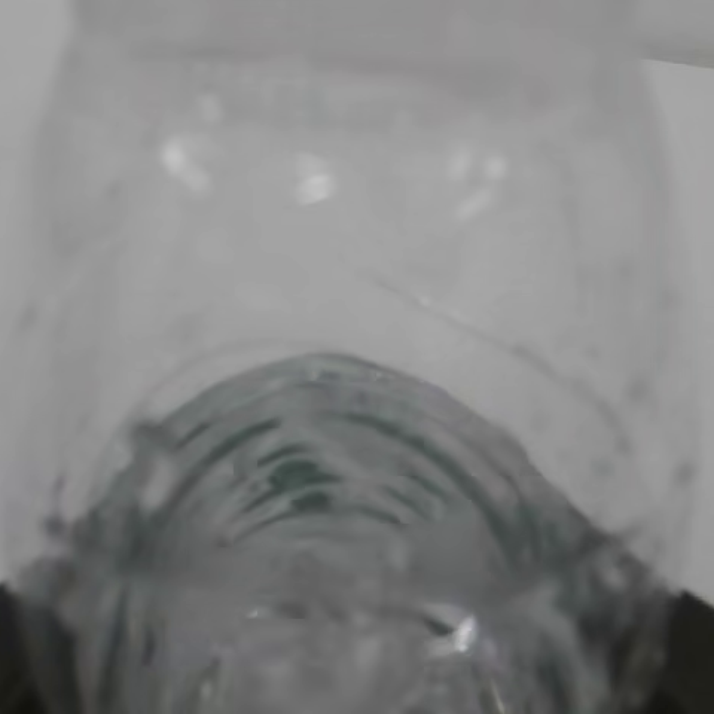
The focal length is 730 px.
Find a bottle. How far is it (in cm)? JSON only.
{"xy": [323, 219], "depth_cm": 29.0}
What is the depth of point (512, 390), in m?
0.219
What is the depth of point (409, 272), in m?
0.262
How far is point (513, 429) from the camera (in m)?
0.208
